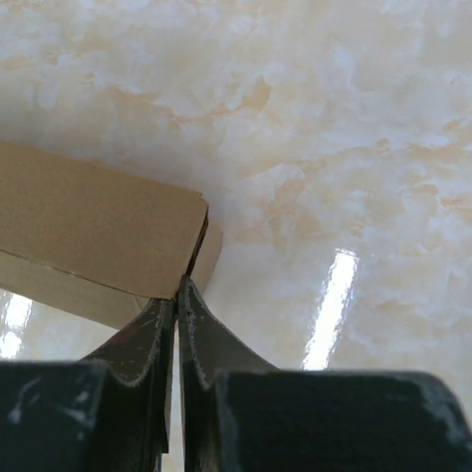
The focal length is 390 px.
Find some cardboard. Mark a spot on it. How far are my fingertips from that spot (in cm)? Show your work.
Where the fingertips would meet: at (177, 288), depth ≈ 14.9 cm
Cardboard: at (85, 239), depth ≈ 13.8 cm
Forward = object depth - fingertip depth = 13.8 - 14.9 = -1.1 cm
Right of the fingertips ≈ -3.2 cm
Down from the fingertips ≈ -1.9 cm
Total distance = √(forward² + right² + down²) = √((-1.1)² + (-3.2)² + (-1.9)²) = 3.9 cm
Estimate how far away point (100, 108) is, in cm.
24.9
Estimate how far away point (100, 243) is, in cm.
13.7
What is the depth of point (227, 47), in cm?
23.8
